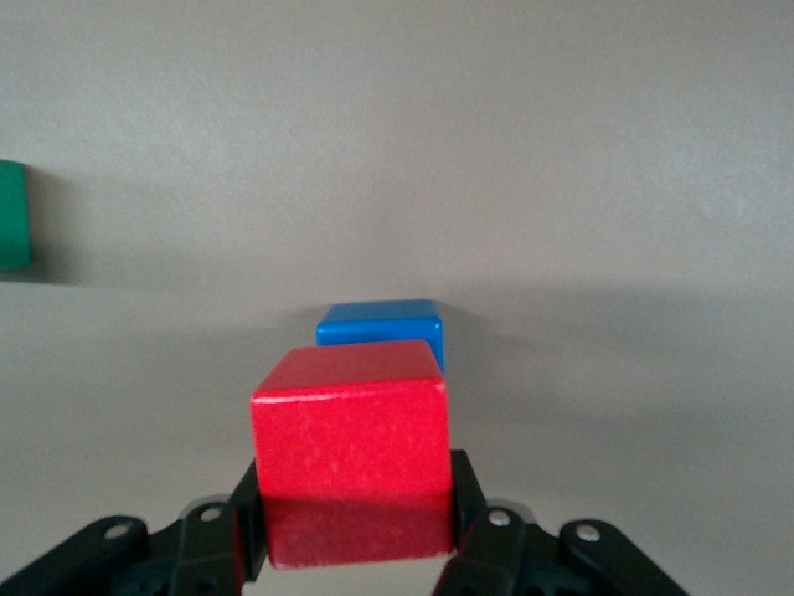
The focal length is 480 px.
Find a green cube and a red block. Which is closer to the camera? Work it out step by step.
Green cube: at (15, 230), depth ≈ 22.5 cm
Red block: at (351, 425), depth ≈ 11.9 cm
Compare the depths: 11.9 < 22.5
Closer: red block
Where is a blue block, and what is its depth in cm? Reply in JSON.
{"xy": [392, 319], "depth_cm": 19.0}
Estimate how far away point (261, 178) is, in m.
0.227
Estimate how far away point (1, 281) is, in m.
0.237
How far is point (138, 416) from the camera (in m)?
0.247
